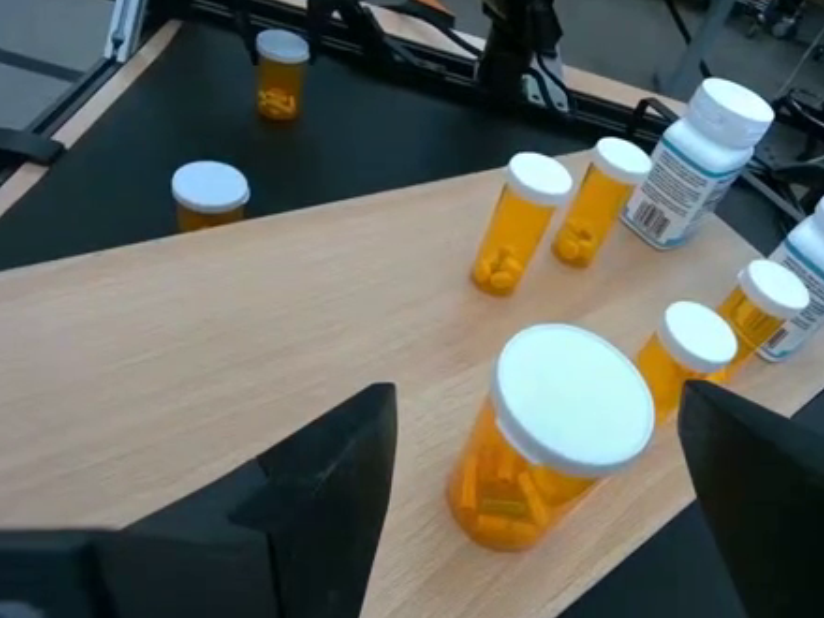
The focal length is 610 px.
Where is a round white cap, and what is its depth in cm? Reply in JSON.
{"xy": [210, 191], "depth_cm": 38.1}
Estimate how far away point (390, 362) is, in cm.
23.1
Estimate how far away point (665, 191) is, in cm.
31.6
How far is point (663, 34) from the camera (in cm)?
368.7
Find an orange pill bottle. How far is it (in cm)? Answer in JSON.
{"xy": [564, 422], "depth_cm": 15.2}
